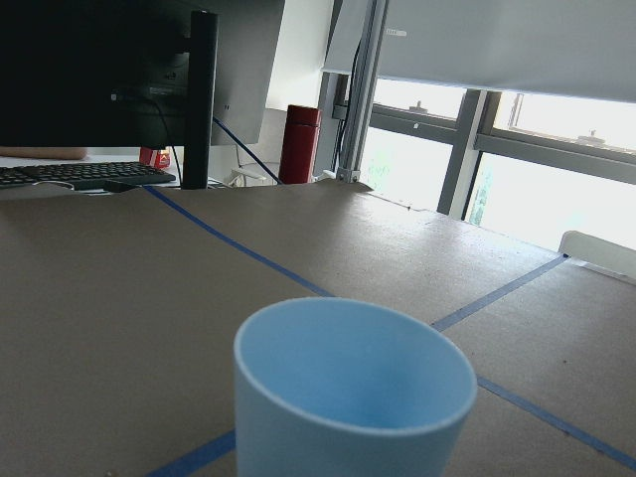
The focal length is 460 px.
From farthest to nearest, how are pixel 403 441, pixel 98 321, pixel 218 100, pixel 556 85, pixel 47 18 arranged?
1. pixel 556 85
2. pixel 218 100
3. pixel 47 18
4. pixel 98 321
5. pixel 403 441

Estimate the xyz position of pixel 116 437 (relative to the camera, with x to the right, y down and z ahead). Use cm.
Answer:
(-9.2, 9.2, 20.8)

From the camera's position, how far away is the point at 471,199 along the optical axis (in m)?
2.239

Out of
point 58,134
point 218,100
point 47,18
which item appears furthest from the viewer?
point 218,100

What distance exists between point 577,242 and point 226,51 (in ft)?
3.106

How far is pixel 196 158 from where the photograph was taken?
693mm

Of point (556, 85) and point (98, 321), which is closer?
point (98, 321)

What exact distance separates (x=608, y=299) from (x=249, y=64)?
0.682 meters

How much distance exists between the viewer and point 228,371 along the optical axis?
0.268 metres

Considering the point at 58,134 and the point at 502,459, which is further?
the point at 58,134

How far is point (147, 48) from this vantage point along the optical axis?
65.2cm

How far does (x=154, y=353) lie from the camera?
27.3 centimetres

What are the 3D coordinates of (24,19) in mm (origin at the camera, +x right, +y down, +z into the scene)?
(-337, -249, 522)

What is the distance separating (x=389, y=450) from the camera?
0.373ft

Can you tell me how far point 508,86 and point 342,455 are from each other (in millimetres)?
1995

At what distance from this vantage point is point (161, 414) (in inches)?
8.94

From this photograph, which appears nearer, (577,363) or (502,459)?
(502,459)

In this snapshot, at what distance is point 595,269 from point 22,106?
2.433ft

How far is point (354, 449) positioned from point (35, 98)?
2.002 feet

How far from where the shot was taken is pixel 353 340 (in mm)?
188

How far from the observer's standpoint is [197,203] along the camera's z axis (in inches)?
22.74

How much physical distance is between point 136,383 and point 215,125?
632mm

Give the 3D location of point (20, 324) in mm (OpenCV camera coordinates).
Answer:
(-181, 53, 278)
